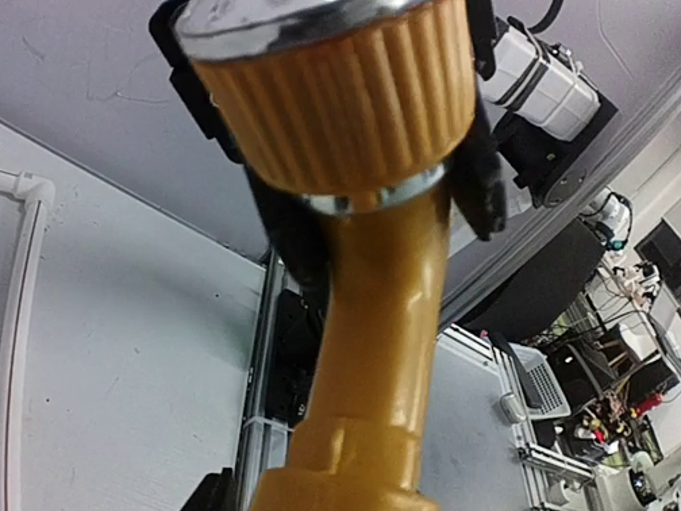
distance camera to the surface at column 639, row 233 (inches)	194.3
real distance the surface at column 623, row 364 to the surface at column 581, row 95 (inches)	164.7
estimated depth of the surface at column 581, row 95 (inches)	13.0
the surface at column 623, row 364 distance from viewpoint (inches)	141.0
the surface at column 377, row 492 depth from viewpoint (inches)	2.2
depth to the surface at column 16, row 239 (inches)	16.6
